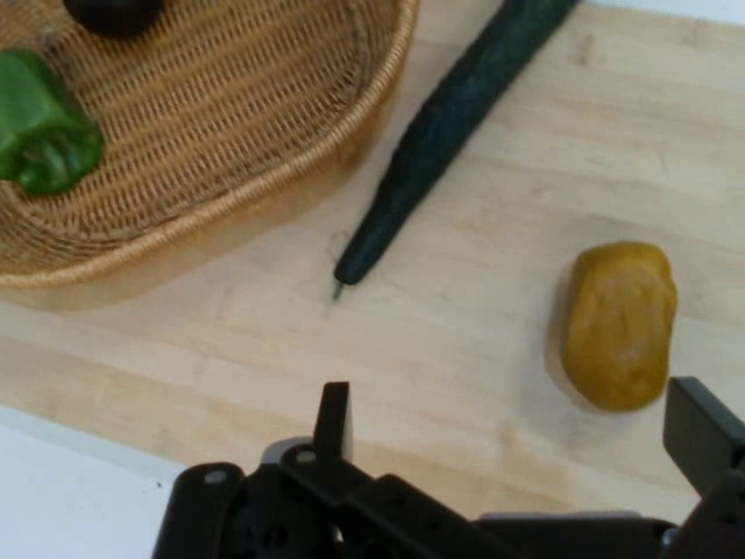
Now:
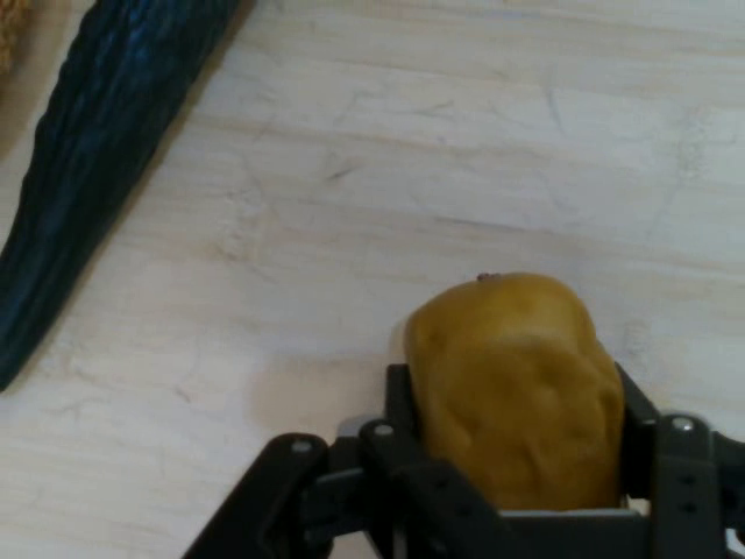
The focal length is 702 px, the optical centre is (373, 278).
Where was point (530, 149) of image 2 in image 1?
[649, 185]
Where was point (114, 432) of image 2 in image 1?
[407, 313]
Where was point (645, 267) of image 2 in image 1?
[709, 252]
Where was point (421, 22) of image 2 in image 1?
[593, 114]
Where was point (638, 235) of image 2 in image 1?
[707, 235]
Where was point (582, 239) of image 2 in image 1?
[675, 235]
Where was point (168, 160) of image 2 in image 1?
[447, 176]
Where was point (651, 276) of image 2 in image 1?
[712, 258]
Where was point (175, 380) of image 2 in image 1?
[441, 290]
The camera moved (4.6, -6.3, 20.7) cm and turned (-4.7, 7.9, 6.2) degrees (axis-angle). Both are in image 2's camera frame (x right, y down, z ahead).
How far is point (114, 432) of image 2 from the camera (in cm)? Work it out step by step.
Same point in image 1: (407, 313)
Lens distortion: small
Corrected for the turn = (407, 313) rotated by (4.7, -7.9, -6.2) degrees = (311, 257)
Parallax in x = 311 - 114 = 197 px
Pixels from centre = 311 - 373 = -62 px
Depth = (focal length × move right - pixels from centre × move ahead) / parallax = (702 × 4.6 - (-62) × 20.7) / 197 = (3229.2 - (-1283.4)) / 197 = 4512.6 / 197 = 22.9 cm
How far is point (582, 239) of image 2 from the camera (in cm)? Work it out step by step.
Same point in image 1: (675, 235)
Lens distortion: small
Corrected for the turn = (675, 235) rotated by (4.7, -7.9, -6.2) degrees = (559, 154)
Parallax in y = 154 - 239 = -85 px
Pixels from centre = 154 - 278 = -124 px
Depth = (focal length × move down - pixels from centre × move ahead) / parallax = (702 × (-6.3) - (-124) × 20.7) / (-85) = (-4422.6 - (-2566.8)) / (-85) = -1855.8 / (-85) = 21.8 cm
